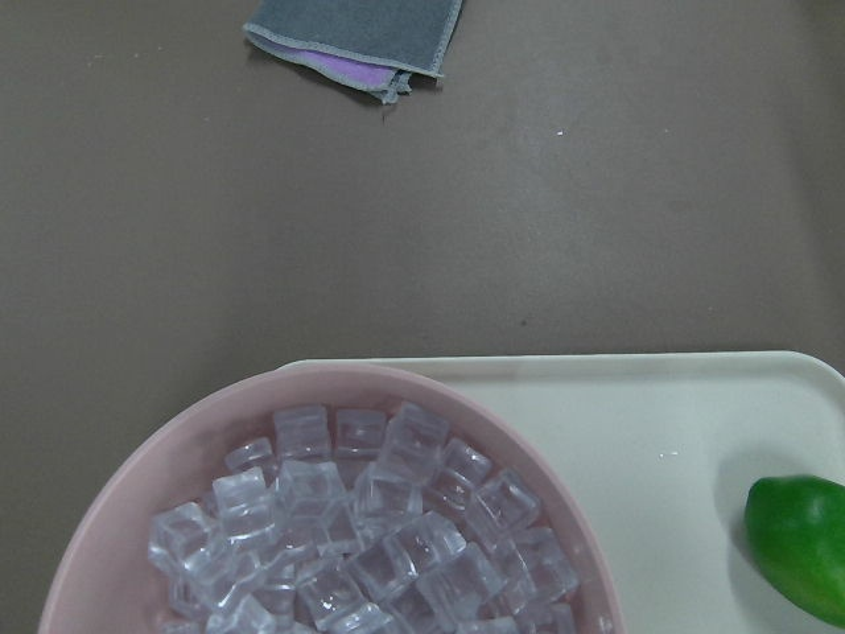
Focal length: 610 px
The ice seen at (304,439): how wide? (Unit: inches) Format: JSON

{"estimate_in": 0.9}

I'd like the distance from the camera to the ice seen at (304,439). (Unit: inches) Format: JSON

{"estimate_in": 10.1}

